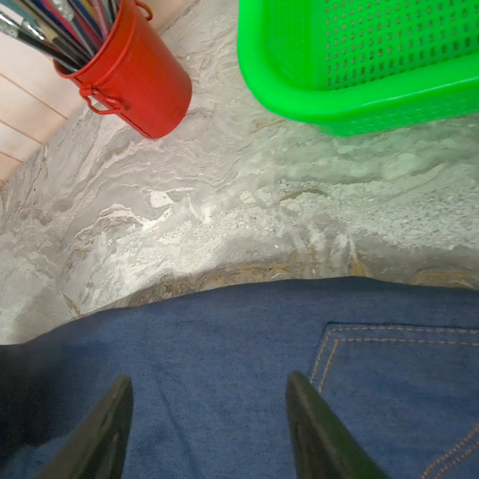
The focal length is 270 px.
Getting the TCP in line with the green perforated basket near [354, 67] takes 0.124 metres to the right and 0.107 metres up.
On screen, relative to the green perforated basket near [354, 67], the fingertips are lower.
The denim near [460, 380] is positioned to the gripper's right.
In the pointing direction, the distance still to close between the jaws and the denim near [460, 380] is 0.039 metres.
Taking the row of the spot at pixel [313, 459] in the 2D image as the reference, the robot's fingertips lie above it.
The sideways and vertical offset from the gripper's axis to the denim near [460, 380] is 0.139 metres to the right and 0.046 metres down.
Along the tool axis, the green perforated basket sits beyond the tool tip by 0.209 metres.
